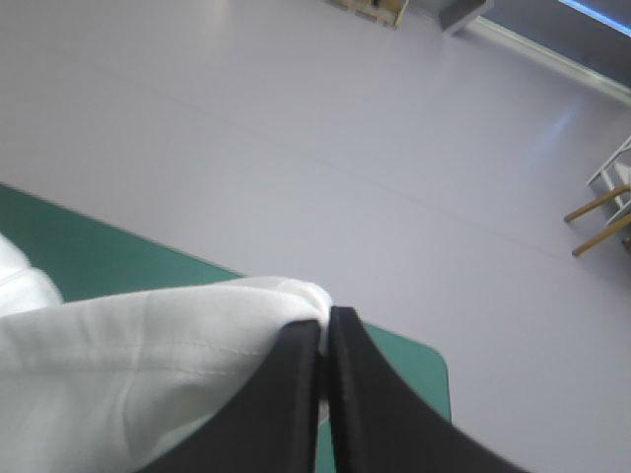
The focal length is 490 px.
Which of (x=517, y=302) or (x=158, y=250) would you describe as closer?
(x=158, y=250)

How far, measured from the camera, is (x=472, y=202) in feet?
7.503

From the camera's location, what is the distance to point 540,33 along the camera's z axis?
13.696 ft

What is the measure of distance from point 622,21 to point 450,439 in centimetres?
508.2

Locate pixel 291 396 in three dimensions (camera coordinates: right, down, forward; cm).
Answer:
(-0.4, 3.0, 7.9)

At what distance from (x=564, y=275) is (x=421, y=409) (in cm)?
235.0

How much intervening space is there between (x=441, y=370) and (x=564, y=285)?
1.558 m

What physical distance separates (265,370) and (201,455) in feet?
0.086

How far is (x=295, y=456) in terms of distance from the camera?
0.203 ft

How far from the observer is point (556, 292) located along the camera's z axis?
204.1cm

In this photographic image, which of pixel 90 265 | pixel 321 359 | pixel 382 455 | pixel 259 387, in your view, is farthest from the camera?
pixel 90 265

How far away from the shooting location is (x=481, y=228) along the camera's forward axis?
2164 mm

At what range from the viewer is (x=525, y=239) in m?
2.228

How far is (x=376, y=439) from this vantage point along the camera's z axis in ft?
0.217

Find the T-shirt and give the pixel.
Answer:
(148, 365)

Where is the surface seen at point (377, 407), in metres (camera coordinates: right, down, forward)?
(0.010, 0.030, 0.076)

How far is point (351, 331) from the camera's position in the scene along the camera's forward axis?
103 millimetres

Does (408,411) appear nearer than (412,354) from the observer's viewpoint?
Yes
